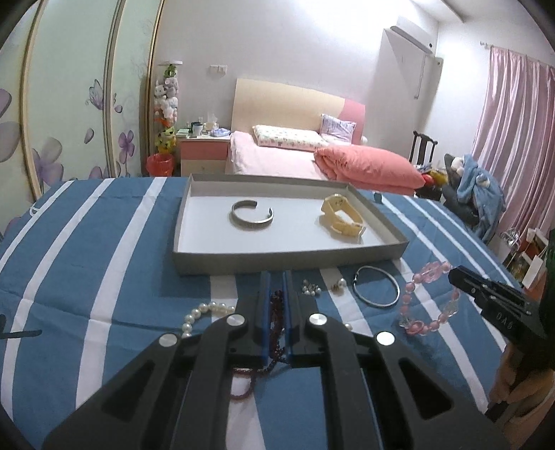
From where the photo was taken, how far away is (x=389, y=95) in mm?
2146

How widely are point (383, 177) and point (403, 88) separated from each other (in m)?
1.990

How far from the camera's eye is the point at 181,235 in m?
0.264

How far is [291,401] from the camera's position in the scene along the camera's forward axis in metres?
0.132

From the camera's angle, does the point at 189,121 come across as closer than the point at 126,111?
No

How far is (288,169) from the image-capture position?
55.17 inches

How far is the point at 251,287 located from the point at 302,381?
0.371ft

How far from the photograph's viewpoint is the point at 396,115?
232.5 cm

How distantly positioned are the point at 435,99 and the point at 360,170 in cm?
244.7

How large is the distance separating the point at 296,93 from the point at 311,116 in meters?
0.298

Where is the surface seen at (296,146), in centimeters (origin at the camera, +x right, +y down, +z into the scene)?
(16.7, -67.8, 181.4)

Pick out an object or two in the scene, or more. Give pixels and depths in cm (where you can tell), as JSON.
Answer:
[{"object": "pearl bracelet", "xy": [200, 310]}, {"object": "shallow grey box tray", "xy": [287, 258], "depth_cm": 24.0}, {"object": "thin silver bangle", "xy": [376, 285]}, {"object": "silver cuff bangle", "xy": [252, 213]}, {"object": "cream watch", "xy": [343, 217]}, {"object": "flower-printed wardrobe", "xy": [63, 110]}]

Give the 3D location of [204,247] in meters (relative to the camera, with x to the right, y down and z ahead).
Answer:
(-0.092, 0.028, 0.263)

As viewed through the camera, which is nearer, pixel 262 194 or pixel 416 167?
pixel 262 194

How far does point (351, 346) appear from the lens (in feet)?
0.199

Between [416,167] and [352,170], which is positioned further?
[416,167]

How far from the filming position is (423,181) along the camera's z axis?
1.298 meters

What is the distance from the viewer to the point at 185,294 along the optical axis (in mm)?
202
